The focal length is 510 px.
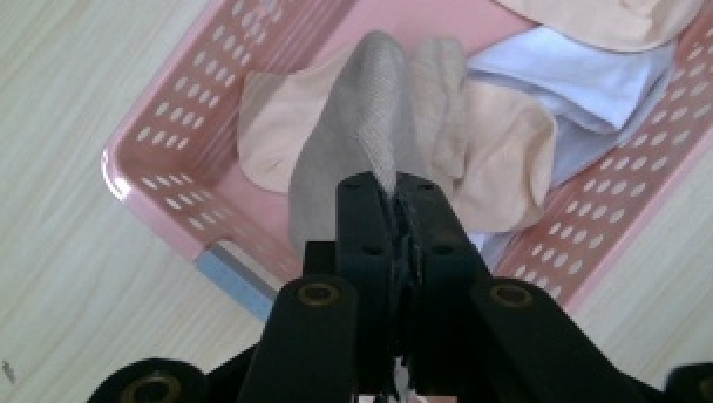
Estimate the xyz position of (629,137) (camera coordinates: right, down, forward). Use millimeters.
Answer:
(147, -35, 277)

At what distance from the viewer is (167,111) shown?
248 millimetres

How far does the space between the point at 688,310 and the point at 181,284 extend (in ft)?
1.026

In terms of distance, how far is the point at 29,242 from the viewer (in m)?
0.323

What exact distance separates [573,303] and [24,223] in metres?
0.327

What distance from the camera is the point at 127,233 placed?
0.321 metres

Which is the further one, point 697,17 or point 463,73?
point 697,17

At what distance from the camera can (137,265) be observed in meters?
0.322

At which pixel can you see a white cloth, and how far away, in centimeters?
[592,85], 26.7 centimeters

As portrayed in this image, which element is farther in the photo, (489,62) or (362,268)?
(489,62)

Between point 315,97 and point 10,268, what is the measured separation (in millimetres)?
229

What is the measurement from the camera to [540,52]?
0.287 meters

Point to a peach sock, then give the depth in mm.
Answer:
[500, 148], 281 mm

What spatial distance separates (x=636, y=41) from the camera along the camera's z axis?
285 millimetres

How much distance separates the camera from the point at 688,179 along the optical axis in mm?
310

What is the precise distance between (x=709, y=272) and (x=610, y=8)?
16.9cm

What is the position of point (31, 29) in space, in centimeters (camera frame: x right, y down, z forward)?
(-20.9, -11.1, 31.7)

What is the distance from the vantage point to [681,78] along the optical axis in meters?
0.272

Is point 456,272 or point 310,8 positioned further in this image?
point 310,8
